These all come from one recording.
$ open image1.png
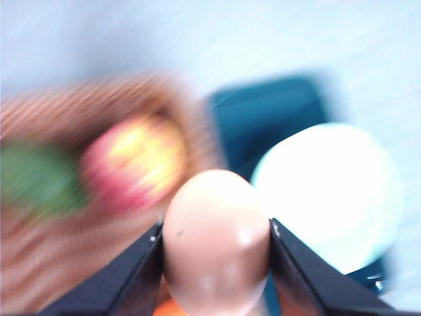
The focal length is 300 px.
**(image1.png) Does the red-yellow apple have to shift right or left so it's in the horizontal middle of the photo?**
right

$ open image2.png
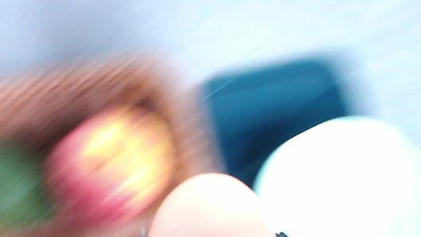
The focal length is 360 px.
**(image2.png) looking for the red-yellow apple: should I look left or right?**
left

